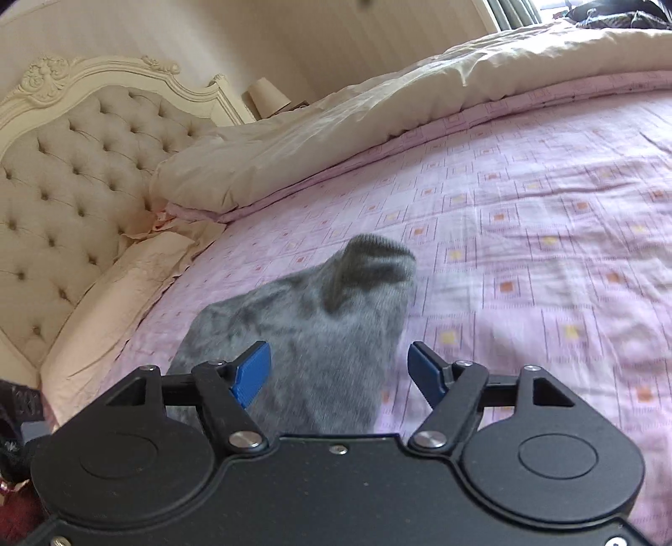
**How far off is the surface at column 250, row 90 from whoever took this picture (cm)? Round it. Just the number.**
157

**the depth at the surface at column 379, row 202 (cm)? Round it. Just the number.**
40

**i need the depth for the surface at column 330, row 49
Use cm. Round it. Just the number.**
180

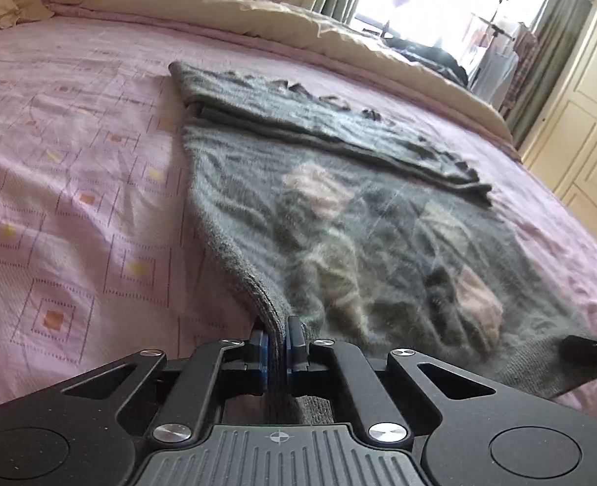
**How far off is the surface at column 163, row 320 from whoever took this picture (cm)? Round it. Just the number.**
16

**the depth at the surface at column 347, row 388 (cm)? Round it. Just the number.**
8

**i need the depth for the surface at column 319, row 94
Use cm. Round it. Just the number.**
56

